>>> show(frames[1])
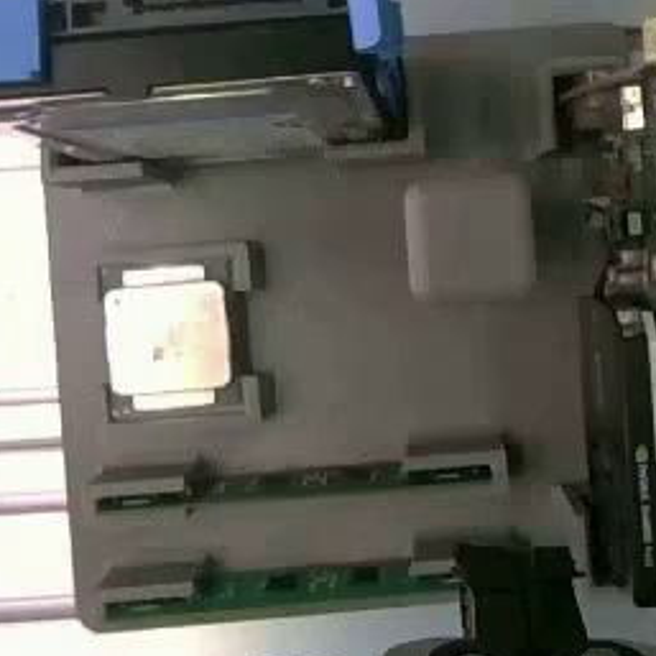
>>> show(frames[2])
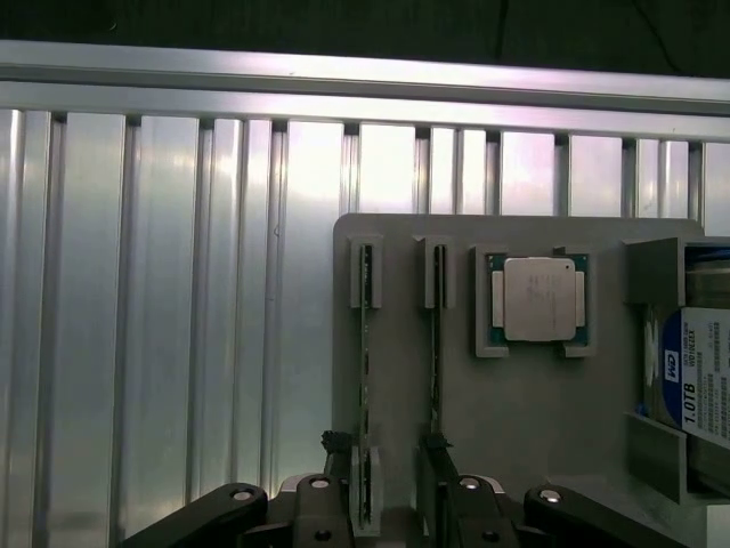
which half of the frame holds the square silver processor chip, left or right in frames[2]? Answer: right
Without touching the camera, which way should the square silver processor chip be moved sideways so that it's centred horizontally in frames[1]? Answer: right
